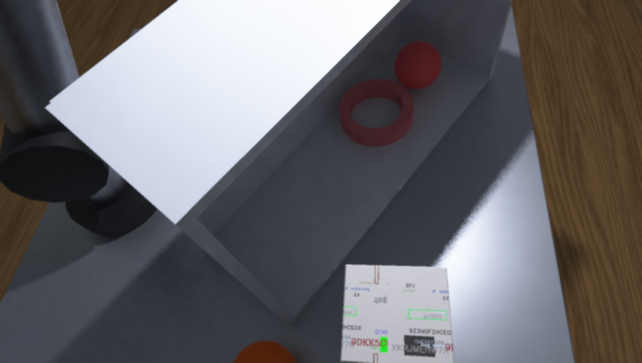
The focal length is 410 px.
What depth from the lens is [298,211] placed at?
0.54 m

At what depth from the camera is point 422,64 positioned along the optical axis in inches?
22.03

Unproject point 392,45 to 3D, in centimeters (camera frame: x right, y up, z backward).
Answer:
(11.6, 21.9, -66.3)

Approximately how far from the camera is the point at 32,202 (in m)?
1.48

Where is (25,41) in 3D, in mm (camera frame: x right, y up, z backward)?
(-256, 121, -356)

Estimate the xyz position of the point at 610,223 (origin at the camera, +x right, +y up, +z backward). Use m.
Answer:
(0.785, -0.114, -1.113)

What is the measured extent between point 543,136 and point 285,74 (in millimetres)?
1235

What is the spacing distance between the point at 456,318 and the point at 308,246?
18.9cm

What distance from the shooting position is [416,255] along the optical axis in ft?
1.63

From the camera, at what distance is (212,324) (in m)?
0.49

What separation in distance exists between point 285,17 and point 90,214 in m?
0.42

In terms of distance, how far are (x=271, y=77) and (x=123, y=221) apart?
385mm

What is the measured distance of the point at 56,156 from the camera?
17.47 inches

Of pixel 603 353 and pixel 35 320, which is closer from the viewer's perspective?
pixel 35 320

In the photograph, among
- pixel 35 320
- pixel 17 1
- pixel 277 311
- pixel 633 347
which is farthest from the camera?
pixel 633 347

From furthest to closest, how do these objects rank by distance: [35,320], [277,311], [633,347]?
[633,347] > [35,320] > [277,311]

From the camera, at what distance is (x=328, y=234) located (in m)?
0.52

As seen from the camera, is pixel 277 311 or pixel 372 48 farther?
pixel 372 48

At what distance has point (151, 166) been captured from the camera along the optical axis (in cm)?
25.6

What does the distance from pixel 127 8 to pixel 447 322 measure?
221.3 centimetres

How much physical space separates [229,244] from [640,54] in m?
1.54

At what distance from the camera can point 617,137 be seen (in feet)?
4.06
